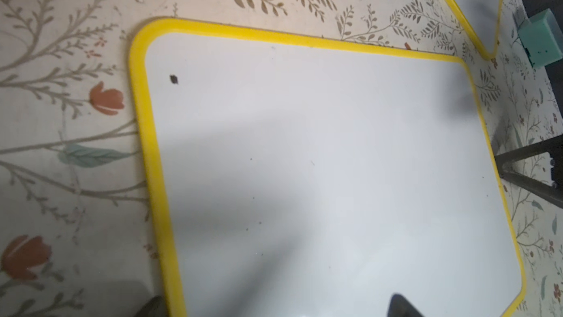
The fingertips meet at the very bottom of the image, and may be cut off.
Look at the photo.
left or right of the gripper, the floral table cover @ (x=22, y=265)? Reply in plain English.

To line up with the floral table cover @ (x=22, y=265), the gripper must shift left.

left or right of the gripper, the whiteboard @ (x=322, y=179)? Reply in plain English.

To line up with the whiteboard @ (x=322, y=179), the gripper must shift right.

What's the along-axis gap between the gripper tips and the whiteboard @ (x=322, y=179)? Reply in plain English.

For the fingertips to be even with the whiteboard @ (x=322, y=179), the arm must advance 0.064 m.

